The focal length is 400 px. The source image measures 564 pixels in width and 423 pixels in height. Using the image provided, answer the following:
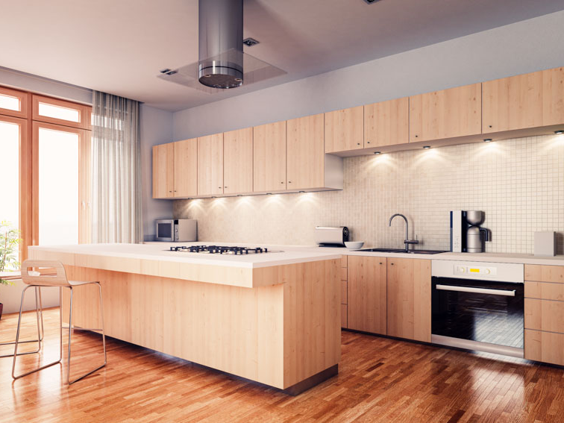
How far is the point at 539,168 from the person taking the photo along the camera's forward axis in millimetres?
3385

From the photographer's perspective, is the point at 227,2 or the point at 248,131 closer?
the point at 227,2

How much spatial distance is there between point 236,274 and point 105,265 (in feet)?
4.53

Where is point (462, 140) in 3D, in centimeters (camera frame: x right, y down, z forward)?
(163, -64, 361)

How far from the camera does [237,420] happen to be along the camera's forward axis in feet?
7.08

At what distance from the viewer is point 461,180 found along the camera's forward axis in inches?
149

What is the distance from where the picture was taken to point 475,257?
3213 millimetres

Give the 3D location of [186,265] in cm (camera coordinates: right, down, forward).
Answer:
(-59, 33, 249)

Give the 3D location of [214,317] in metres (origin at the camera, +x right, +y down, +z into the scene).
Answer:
(-0.46, 0.72, 2.77)

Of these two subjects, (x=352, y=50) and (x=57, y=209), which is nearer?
(x=352, y=50)

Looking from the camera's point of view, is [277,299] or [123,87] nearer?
[277,299]

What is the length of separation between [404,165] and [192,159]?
9.74 feet

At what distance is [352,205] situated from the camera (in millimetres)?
4492

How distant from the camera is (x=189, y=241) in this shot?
597 centimetres

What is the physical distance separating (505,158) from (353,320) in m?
2.03

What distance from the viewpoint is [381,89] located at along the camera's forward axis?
14.1 ft

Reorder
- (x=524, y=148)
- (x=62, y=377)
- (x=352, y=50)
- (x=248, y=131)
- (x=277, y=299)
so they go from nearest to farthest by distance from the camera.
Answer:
1. (x=277, y=299)
2. (x=62, y=377)
3. (x=524, y=148)
4. (x=352, y=50)
5. (x=248, y=131)

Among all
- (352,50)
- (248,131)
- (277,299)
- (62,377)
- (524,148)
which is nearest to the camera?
(277,299)

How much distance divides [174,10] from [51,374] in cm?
293

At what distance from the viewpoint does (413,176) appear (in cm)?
406

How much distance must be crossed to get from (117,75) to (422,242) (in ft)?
13.1

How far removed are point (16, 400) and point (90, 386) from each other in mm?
402

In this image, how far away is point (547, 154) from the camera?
11.0 feet
